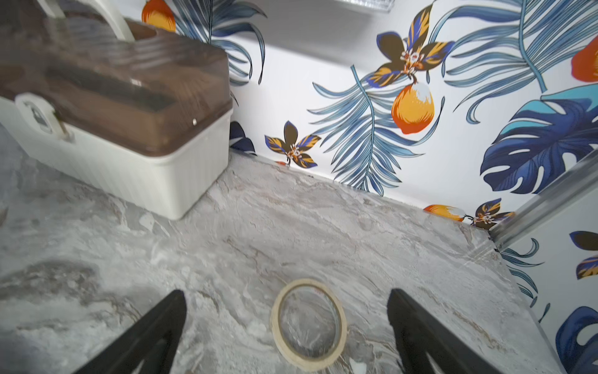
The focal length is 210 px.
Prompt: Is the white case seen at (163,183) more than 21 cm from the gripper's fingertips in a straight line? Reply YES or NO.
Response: YES

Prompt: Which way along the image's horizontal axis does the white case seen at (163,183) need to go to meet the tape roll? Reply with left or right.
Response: right

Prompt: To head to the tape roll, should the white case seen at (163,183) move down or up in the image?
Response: down

